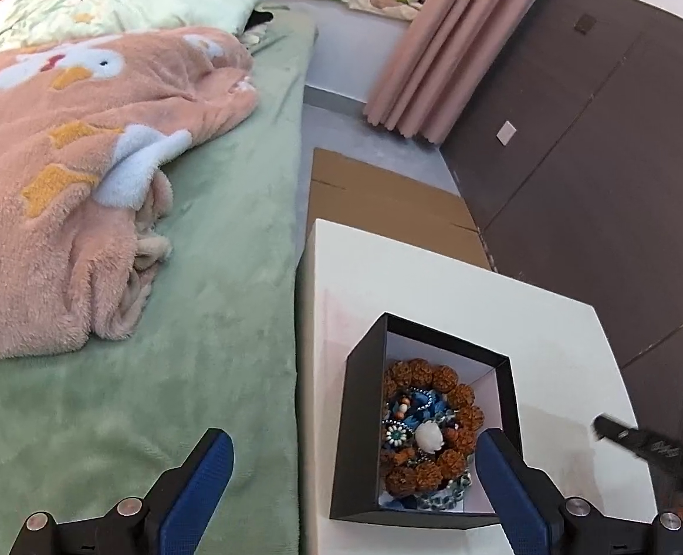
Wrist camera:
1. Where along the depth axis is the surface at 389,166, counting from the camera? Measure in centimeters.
~146.5 cm
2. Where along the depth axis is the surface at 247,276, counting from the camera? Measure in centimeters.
~27.6 cm
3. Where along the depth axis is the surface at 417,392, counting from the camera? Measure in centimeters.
~22.4 cm
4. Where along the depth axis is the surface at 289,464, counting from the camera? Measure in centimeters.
~19.7 cm
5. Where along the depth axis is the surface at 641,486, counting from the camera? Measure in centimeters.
~26.8 cm
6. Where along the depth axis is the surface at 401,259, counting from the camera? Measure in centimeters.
~35.2 cm
